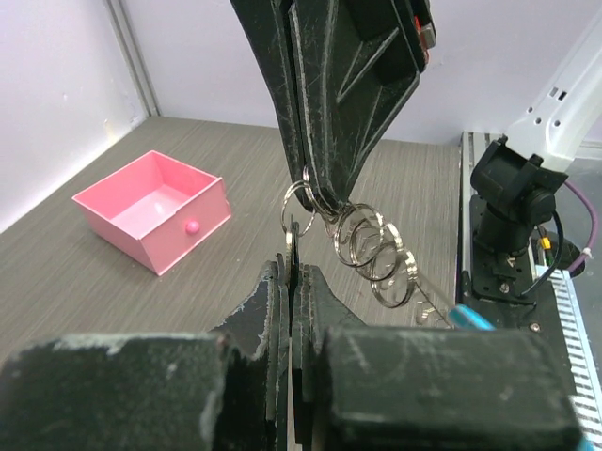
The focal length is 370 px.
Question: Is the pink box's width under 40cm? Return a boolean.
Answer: True

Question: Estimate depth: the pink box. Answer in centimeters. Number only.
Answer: 61.3

